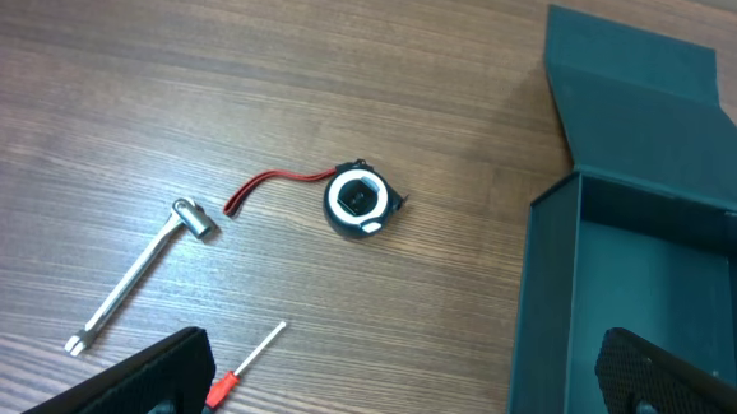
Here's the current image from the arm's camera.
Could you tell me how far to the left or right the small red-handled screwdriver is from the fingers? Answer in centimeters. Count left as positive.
12.9

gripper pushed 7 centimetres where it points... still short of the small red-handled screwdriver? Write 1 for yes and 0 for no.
1

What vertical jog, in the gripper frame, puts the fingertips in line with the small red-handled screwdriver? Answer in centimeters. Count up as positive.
-17.0

